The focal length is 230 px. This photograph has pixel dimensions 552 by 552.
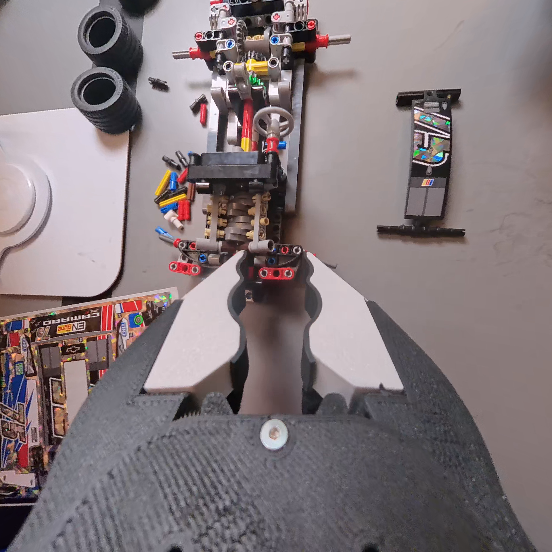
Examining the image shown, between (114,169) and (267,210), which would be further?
(114,169)

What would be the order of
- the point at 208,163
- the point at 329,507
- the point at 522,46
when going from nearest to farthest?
the point at 329,507
the point at 208,163
the point at 522,46

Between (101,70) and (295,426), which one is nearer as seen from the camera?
(295,426)

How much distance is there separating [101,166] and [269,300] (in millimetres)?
188

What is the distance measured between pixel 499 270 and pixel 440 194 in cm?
6.5

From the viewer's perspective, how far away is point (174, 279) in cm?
19.1

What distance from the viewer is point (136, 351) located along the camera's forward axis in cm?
7.3

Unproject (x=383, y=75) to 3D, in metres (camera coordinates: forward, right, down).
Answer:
(0.174, 0.081, -0.151)

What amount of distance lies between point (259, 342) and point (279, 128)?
0.148 metres

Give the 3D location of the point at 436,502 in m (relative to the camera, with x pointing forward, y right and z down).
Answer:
(0.041, 0.029, 0.040)

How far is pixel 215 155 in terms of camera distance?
13.7cm

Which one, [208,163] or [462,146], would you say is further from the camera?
[462,146]

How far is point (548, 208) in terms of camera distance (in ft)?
0.505

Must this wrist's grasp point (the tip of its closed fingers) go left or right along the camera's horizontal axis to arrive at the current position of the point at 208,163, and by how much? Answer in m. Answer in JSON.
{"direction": "left", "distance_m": 0.040}

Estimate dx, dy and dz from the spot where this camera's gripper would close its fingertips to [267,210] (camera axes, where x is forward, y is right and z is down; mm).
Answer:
(6, -6, -30)

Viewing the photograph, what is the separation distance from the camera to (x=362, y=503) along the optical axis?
0.041m

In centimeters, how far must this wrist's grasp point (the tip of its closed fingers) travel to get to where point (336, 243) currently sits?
5.1

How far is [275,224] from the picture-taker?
160 millimetres

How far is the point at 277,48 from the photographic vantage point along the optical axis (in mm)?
154

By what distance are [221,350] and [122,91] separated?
22.1 centimetres

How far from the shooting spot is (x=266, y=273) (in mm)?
150

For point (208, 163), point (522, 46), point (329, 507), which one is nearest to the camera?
point (329, 507)

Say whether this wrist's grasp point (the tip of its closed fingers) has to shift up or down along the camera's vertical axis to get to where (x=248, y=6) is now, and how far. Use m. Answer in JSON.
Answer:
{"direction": "up", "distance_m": 0.170}

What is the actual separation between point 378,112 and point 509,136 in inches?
3.52

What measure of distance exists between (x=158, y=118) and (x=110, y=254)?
0.124 metres

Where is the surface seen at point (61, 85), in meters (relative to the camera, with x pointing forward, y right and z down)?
(0.216, -0.201, -0.178)

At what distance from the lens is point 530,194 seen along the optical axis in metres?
0.156
